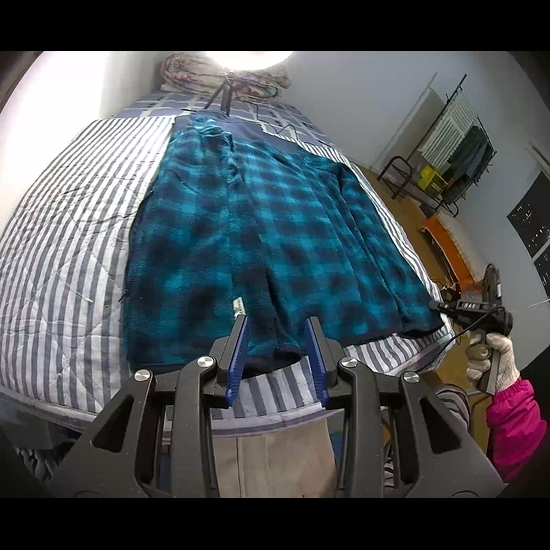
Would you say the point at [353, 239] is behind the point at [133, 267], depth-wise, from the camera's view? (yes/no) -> Yes.
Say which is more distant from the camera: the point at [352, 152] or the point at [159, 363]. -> The point at [352, 152].
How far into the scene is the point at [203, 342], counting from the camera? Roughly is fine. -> 175 millimetres.
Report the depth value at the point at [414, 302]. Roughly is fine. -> 328 millimetres.
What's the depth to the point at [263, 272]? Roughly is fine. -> 229 millimetres.
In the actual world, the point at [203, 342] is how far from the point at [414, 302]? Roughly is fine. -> 357 millimetres.
